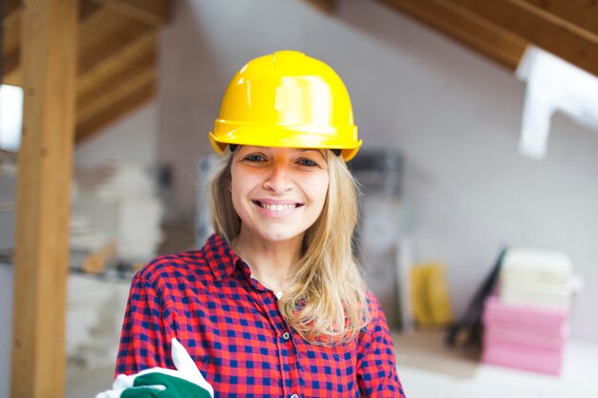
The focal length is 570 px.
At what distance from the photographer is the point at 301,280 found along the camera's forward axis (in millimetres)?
1362

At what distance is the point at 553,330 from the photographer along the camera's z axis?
3682 millimetres

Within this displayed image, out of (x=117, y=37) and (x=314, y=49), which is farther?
(x=117, y=37)

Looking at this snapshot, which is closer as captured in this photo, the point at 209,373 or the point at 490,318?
the point at 209,373

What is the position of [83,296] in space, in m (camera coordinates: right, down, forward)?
(-1.33, 0.60, 3.53)

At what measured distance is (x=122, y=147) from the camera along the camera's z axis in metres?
8.73

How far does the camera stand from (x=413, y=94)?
510 centimetres

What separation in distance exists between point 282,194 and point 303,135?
13 cm

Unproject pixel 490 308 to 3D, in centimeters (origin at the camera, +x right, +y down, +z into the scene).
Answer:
(127, 73, 380)

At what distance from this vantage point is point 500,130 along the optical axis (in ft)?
15.7

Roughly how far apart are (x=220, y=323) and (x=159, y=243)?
4195 mm

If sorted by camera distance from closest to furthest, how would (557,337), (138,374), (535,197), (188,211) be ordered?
(138,374) → (557,337) → (535,197) → (188,211)

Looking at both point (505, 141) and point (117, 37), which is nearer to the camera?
point (505, 141)

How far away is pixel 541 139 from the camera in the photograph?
4531 millimetres

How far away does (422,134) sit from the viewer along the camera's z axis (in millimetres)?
5062

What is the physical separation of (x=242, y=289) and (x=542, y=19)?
7.74 feet

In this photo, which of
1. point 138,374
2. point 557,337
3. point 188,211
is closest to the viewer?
point 138,374

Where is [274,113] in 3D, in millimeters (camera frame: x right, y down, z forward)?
(-50, -177, 1178)

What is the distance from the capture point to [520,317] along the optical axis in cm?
373

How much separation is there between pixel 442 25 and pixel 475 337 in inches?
98.7

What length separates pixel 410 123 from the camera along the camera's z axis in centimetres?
511

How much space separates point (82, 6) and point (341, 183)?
5.56 metres

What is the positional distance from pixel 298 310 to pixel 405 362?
2771 millimetres
